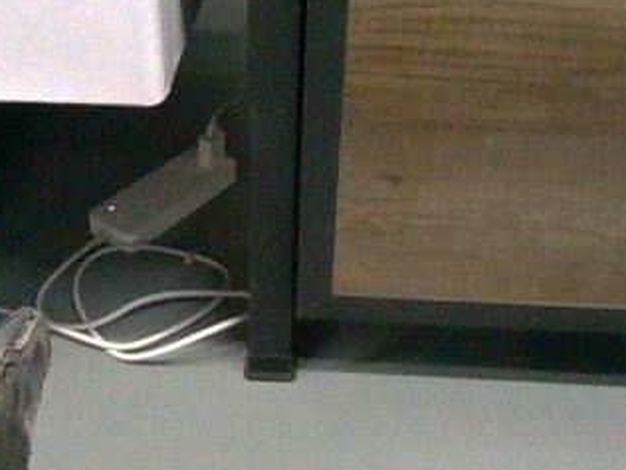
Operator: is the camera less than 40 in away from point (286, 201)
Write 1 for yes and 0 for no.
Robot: 1
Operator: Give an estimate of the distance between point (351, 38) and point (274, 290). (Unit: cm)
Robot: ~26.0 cm
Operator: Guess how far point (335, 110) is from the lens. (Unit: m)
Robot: ~0.592 m
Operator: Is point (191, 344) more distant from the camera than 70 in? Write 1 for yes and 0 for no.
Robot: 0
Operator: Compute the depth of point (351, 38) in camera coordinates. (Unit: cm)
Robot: ~56.3 cm
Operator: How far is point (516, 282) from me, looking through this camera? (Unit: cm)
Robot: ~69.1 cm
